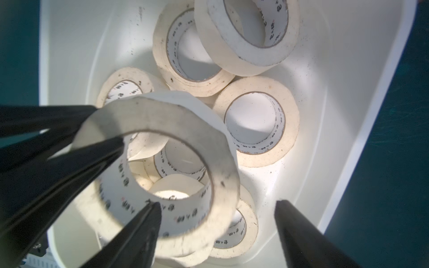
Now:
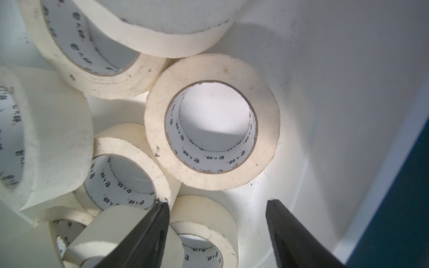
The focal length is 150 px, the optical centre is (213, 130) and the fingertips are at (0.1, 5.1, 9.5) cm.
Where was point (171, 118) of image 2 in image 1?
[226, 114]
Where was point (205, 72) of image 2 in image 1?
[257, 86]
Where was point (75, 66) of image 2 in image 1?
[176, 73]
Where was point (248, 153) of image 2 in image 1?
[276, 142]
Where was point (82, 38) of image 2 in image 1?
[175, 57]
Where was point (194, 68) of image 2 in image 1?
[251, 83]
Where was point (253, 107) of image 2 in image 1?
[284, 110]
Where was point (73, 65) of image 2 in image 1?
[174, 73]
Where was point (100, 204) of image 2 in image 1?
[160, 172]
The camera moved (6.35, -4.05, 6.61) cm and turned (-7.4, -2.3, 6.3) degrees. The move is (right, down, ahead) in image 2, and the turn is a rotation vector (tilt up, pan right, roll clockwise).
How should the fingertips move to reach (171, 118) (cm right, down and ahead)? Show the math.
Same point in image 1: (226, 114)
Lens distortion: small
With the camera's turn undone = (226, 114) rotated by (7.4, 2.3, -6.3) degrees = (229, 92)
Shift in x = 229 − 171 = 58 px
Pixels from centre = 229 − 213 = 16 px
Depth = (focal length × move right − pixels from centre × move ahead) / shift = (150 × 6.35 − 16 × 6.61) / 58 = (952.5 − 105.76) / 58 = 846.74 / 58 = 14.6 cm
Right of the camera ≈ -4.0 cm
Down from the camera ≈ -1.0 cm
Offset = (right, down, depth) − fingertips = (-4.0, -1.0, 14.6) − (0.1, 5.1, 9.5) = (-4.1, -6.1, 5.1) cm
Would the fingertips close on that exact spot? no
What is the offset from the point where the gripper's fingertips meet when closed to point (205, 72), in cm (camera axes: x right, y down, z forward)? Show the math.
Same point in image 1: (257, 86)
Lens distortion: small
With the camera's turn undone = (257, 86) rotated by (7.4, 2.3, -6.3) degrees = (259, 58)
Shift in x = 259 − 205 = 54 px
Pixels from centre = 259 − 213 = 46 px
Depth = (focal length × move right − pixels from centre × move ahead) / shift = (150 × 6.35 − 46 × 6.61) / 54 = (952.5 − 304.06) / 54 = 648.44 / 54 = 12.0 cm
Right of the camera ≈ -0.6 cm
Down from the camera ≈ -4.3 cm
Offset = (right, down, depth) − fingertips = (-0.6, -4.3, 12.0) − (0.1, 5.1, 9.5) = (-0.7, -9.4, 2.5) cm
Would the fingertips close on that exact spot? no
